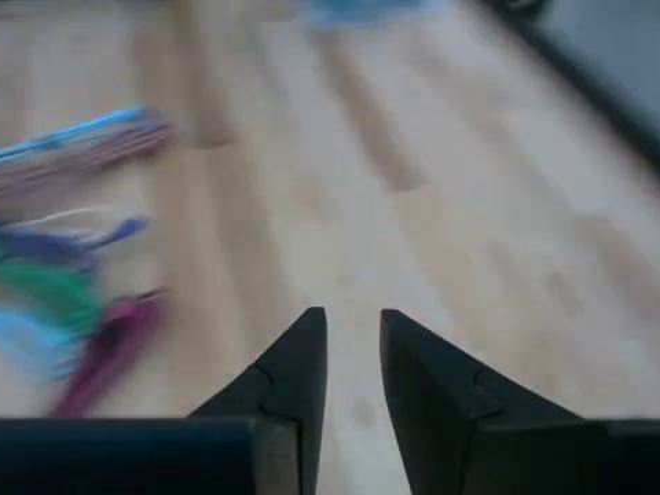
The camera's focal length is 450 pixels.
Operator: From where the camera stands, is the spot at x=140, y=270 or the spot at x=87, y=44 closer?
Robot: Between the spot at x=87, y=44 and the spot at x=140, y=270, the nearer to the camera turns out to be the spot at x=140, y=270.
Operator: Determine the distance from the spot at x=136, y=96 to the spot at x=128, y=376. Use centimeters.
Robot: The 3D distance between the spot at x=136, y=96 and the spot at x=128, y=376 comes to 26 centimeters.
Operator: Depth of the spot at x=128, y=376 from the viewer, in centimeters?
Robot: The camera's distance to the spot at x=128, y=376 comes out to 24 centimeters.
